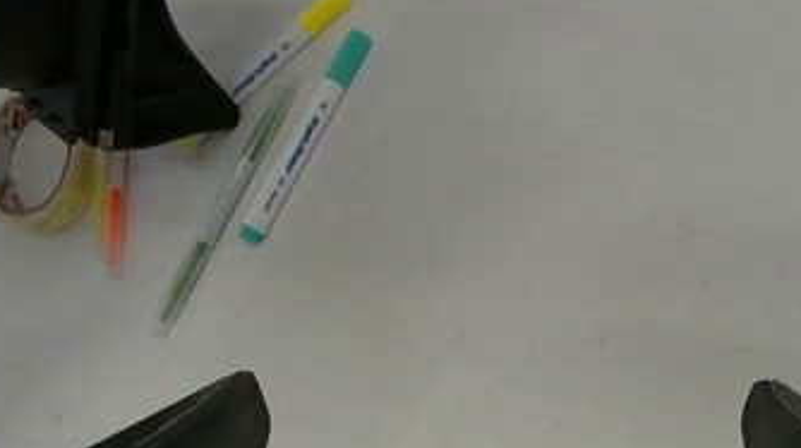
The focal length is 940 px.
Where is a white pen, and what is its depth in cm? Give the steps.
Location: (284, 178)
Edges: (247, 240), (364, 33)
Span in the image = sqrt((364 - 247)^2 + (240 - 33)^2) = 238 px
Actual span: about 12.2 cm
Distance = focal length * actual span / span in the image = 940 * 12.2 / 238 = 48.2 cm
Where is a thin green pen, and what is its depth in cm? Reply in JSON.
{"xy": [272, 118], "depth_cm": 49.8}
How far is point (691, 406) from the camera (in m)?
0.363
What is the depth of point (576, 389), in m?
0.383
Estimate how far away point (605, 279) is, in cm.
39.5
